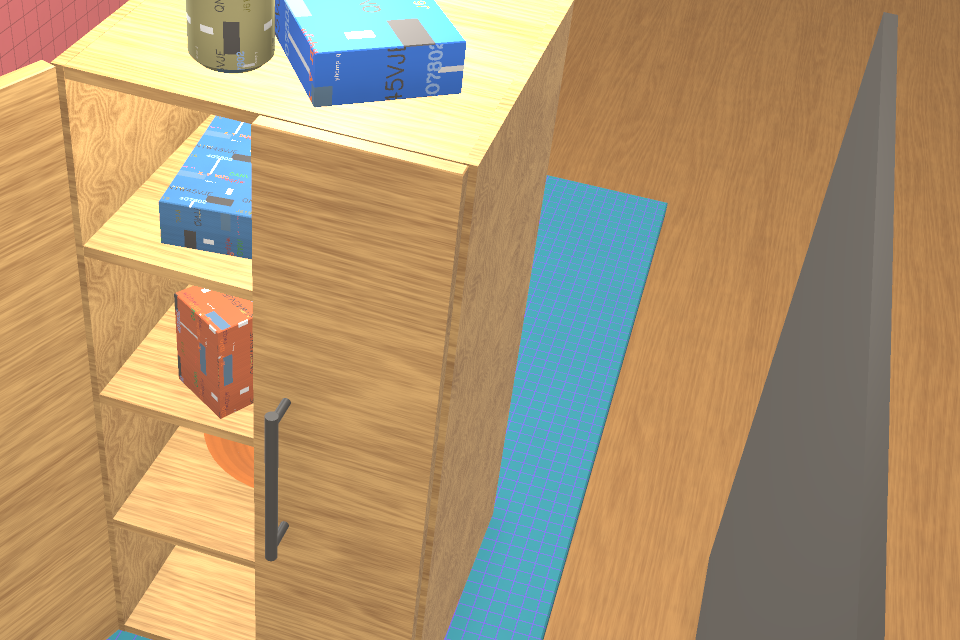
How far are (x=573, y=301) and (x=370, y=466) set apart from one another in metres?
0.83

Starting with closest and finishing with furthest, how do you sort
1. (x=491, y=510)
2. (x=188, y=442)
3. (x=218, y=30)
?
(x=218, y=30) → (x=188, y=442) → (x=491, y=510)

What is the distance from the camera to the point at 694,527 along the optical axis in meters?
2.59

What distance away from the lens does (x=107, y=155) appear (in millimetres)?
1025

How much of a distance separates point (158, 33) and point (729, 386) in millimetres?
2166

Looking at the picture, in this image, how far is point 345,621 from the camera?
1.19 m

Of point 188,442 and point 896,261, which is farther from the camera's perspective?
point 896,261

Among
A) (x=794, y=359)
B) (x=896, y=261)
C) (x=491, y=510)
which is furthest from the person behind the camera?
(x=896, y=261)

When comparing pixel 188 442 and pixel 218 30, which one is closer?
pixel 218 30

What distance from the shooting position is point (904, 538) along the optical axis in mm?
2629

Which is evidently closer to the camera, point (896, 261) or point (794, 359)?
point (794, 359)

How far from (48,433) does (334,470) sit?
0.25 m

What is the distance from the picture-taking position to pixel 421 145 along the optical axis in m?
0.89

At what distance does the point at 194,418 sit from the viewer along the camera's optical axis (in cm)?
111.1

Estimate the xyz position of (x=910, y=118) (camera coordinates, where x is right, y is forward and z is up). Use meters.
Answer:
(1.364, 4.076, 0.638)

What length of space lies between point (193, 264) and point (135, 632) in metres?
0.49

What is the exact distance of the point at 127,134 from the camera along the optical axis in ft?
3.44

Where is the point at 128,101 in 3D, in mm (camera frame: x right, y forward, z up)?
(-283, 1036, 176)

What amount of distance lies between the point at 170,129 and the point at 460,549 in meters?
0.50

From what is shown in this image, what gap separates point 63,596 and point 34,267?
0.38 m

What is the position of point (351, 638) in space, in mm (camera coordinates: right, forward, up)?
(-120, 1200, -297)

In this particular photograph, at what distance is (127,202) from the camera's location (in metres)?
1.08

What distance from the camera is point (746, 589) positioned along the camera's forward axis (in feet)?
5.68
